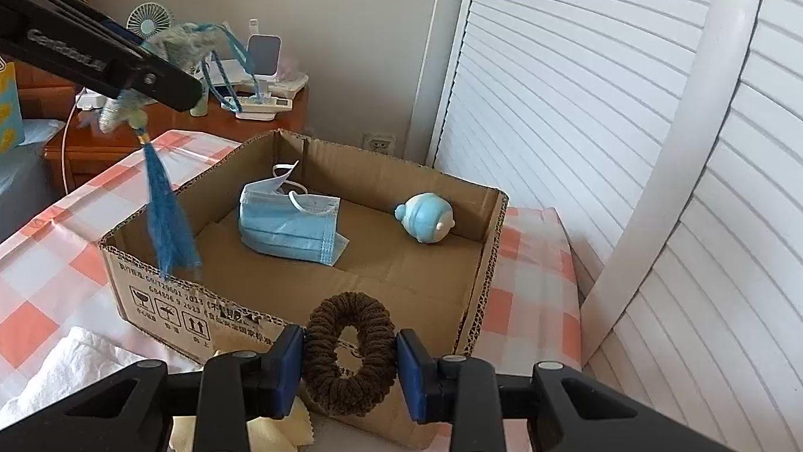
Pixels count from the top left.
From where the picture was taken, the blue mask at (292, 223) is about 14.5in away.
For the light blue round toy at (425, 216), the width is 1.9in.
A straight line from the small fan at (148, 20) to the brown scrunchie at (341, 396) would be 34.7in long.
